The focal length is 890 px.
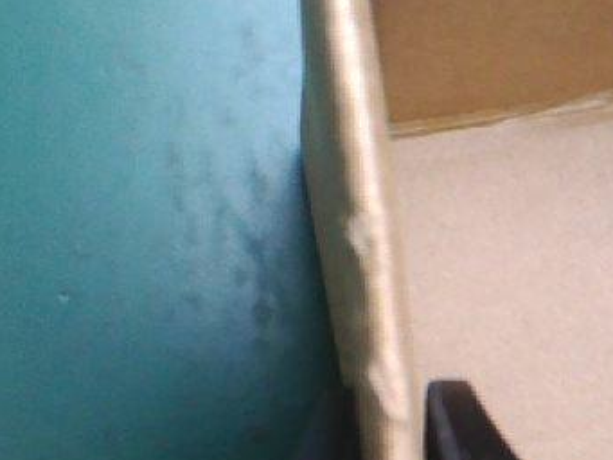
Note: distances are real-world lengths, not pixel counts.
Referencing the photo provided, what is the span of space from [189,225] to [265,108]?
27 mm

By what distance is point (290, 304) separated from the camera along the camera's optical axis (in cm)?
17.3

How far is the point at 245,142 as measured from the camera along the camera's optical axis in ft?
0.58

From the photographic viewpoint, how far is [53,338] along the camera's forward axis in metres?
0.17

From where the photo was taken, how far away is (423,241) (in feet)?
0.56

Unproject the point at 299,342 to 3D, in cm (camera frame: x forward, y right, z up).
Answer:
(17.2, -0.1, -2.2)

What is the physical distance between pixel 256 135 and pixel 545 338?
70 millimetres

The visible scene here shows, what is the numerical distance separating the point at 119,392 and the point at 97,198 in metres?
0.04

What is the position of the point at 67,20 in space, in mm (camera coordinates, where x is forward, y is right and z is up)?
(177, -46, 40)

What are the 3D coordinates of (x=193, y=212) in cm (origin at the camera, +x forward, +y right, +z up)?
(17.4, -2.2, 0.3)

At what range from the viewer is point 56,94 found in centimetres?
17.5

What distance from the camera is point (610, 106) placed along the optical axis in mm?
178

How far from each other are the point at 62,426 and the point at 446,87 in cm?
9.3

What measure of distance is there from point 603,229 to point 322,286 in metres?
0.06

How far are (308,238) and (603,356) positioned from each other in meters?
0.06

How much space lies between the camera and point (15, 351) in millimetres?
168

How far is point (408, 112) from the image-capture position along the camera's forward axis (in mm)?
167

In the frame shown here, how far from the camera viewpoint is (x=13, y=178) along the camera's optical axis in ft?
0.56
